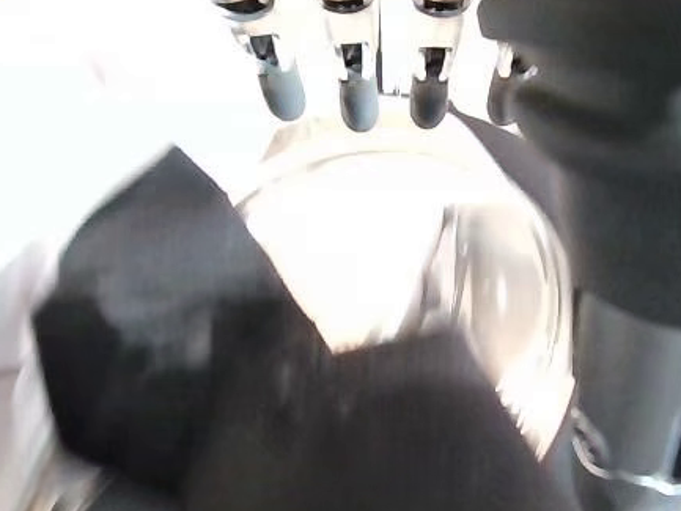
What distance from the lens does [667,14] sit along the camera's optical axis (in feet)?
0.163

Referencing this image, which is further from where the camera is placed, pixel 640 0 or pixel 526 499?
pixel 526 499

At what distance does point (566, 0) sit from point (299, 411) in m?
0.101

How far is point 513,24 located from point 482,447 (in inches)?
3.14

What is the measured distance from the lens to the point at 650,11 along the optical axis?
5.1 cm

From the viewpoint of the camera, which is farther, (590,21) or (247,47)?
(247,47)

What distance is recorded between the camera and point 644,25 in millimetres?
52

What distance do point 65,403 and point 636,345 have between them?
0.177 meters

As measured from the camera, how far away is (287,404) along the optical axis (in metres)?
0.123

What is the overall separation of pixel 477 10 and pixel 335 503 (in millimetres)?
99

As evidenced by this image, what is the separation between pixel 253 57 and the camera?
0.147 metres

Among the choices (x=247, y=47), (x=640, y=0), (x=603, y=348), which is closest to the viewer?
(x=640, y=0)

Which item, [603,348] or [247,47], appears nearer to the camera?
[603,348]

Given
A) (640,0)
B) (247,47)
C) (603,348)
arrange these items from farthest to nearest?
(247,47) > (603,348) > (640,0)

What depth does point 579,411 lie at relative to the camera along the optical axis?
0.097 meters

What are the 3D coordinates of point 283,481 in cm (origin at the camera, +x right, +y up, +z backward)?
(-1.3, -5.2, -11.5)

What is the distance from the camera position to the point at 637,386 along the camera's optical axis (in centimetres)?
8.4

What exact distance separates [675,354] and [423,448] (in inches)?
2.08

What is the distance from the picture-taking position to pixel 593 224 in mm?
74

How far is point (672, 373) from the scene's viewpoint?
7.8 centimetres

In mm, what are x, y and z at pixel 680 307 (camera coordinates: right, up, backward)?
(50, -8, -69)

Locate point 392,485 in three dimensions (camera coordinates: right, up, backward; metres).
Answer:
(0.011, -0.049, -0.104)

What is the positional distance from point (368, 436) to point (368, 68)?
0.097 meters
